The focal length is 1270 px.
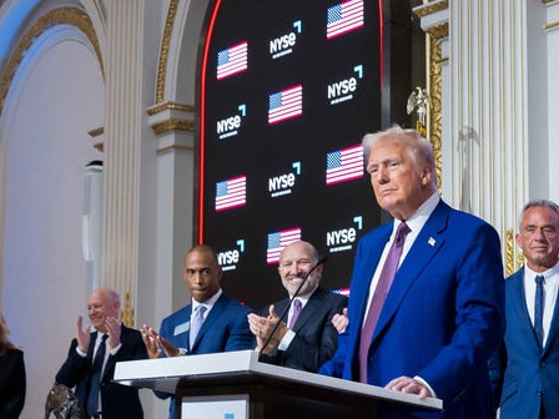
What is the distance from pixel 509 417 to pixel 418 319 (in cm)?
186

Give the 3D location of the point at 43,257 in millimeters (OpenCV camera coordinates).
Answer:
(-1847, 385, 10412)

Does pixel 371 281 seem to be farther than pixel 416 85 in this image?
No

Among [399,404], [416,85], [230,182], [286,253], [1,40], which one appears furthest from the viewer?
[1,40]

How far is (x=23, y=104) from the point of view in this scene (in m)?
11.0

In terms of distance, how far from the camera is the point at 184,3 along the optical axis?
8377 millimetres

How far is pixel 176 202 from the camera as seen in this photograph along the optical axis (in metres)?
8.40

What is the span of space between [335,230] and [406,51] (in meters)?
1.01

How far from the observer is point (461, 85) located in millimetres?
5917

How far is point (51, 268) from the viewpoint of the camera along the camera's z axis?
10.2m

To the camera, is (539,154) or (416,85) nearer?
(539,154)

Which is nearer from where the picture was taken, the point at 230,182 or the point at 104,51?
the point at 230,182

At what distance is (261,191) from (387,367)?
4.60 metres

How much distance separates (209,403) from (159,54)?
6.29 metres

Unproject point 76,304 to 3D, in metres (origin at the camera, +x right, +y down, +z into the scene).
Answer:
(-1.50, 0.72, 9.81)

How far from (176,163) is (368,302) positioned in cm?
562

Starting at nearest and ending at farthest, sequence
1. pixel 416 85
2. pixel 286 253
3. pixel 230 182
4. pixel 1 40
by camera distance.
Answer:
pixel 286 253, pixel 416 85, pixel 230 182, pixel 1 40

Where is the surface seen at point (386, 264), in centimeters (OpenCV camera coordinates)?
(24, 13, 287)

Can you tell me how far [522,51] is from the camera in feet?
18.1

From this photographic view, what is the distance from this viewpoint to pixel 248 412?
2.36m

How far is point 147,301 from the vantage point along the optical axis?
27.7 ft

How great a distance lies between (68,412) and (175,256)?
3.70 meters

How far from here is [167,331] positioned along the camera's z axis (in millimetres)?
6357
